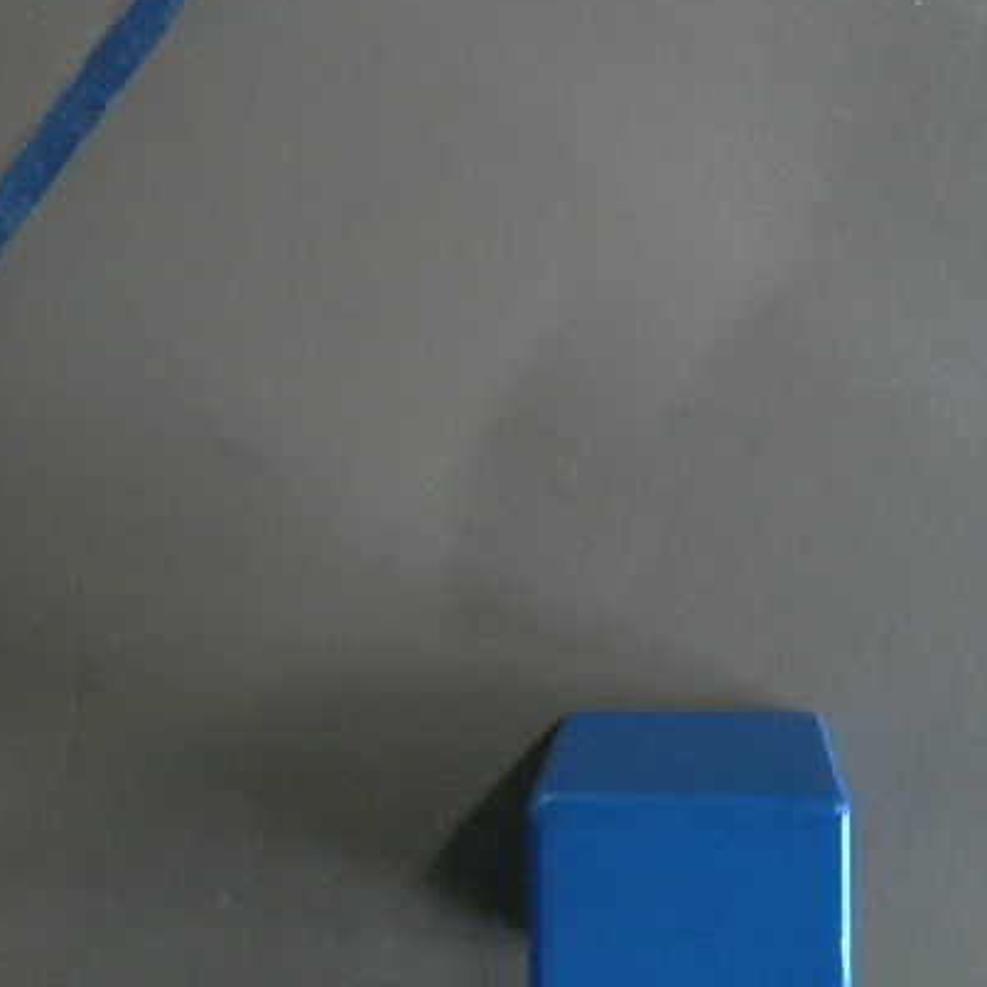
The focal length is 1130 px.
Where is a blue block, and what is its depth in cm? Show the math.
Position in the image: (691, 833)
Opposite edges: (531, 849), (848, 849)
Size in pixels = 848 - 531 = 317 px
True size ~ 5.0 cm
Depth = focal length * true size / size in pixels = 1130 * 5.0 / 317 = 17.8 cm
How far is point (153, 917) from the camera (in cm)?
23.1
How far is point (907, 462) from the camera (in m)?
0.223
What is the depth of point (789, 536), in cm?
22.4
